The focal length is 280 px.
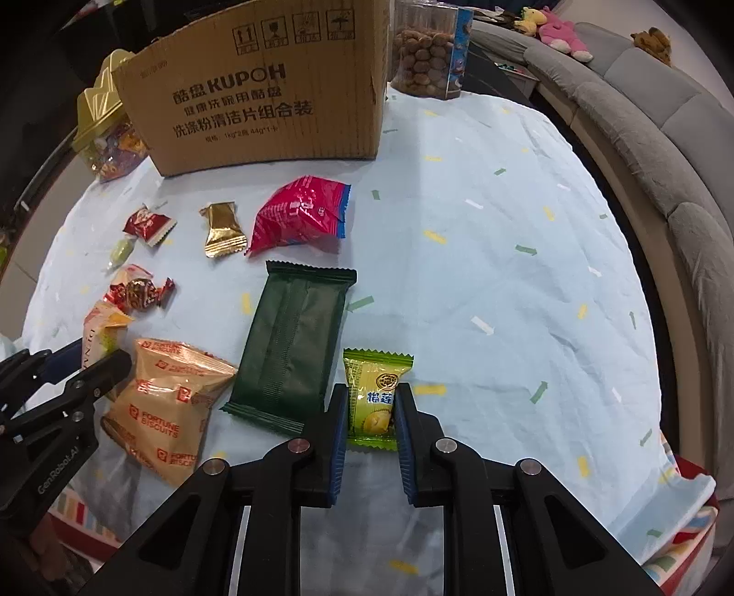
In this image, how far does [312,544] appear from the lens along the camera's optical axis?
0.103m

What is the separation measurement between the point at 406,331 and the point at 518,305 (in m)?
0.071

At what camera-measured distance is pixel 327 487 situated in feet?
0.201

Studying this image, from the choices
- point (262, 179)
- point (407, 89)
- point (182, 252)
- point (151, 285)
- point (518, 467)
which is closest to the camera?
point (518, 467)

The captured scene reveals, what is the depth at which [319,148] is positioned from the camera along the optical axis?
0.201 metres

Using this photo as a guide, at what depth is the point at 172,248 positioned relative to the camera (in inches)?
7.06

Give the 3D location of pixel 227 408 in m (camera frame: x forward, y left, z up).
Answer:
(0.125, 0.073, -0.047)

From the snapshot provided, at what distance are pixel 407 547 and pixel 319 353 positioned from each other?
0.355ft

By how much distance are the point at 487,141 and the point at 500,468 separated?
28.8 cm

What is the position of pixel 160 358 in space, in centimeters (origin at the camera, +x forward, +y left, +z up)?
(11.7, 11.1, -2.2)

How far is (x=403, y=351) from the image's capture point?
144 mm

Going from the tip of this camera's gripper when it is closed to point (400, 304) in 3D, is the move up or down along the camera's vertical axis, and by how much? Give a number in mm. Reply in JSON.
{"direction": "up", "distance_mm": 43}

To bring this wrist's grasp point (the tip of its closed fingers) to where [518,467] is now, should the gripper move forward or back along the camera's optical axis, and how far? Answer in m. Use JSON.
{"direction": "back", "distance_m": 0.068}

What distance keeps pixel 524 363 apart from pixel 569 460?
6.6cm

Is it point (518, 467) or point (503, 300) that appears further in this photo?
point (503, 300)

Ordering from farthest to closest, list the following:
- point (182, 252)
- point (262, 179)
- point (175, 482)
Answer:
point (262, 179), point (182, 252), point (175, 482)

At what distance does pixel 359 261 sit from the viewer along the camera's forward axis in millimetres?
168

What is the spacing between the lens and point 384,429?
0.108 m

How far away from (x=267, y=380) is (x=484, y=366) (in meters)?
0.111

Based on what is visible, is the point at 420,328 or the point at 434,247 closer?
the point at 420,328

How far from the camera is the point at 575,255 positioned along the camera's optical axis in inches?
6.71

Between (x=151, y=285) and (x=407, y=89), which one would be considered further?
(x=407, y=89)

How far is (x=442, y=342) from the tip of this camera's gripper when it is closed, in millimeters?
46

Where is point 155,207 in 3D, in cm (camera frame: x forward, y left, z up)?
(20.3, 21.2, 10.7)

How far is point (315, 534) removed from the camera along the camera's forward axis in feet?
0.345

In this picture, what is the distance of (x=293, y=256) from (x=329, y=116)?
11.2cm

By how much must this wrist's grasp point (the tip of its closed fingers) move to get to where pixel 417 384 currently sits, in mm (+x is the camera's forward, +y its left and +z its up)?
(8, -22, 2)
